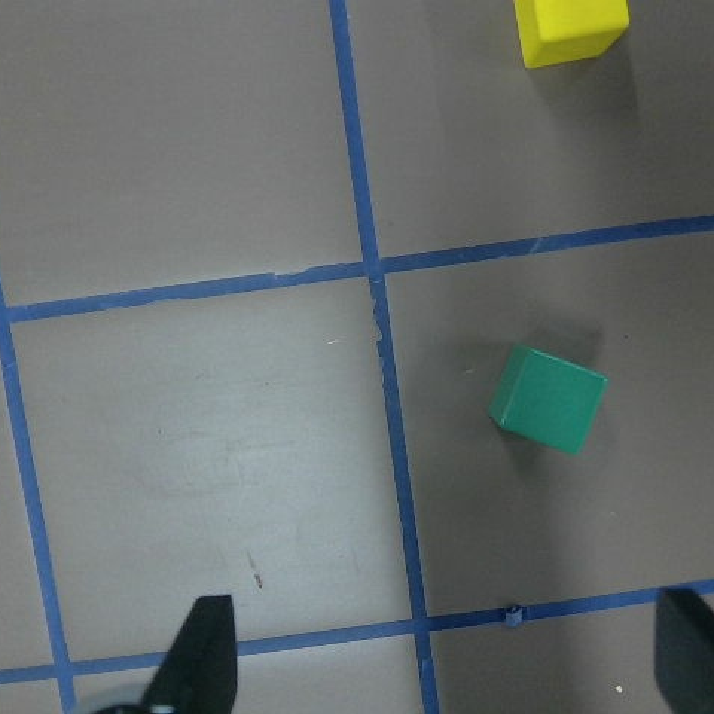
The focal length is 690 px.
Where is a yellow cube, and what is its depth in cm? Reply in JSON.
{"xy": [558, 30], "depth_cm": 37.7}
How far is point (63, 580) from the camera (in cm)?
45.5
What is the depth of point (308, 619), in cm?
45.9
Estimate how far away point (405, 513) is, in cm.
45.2
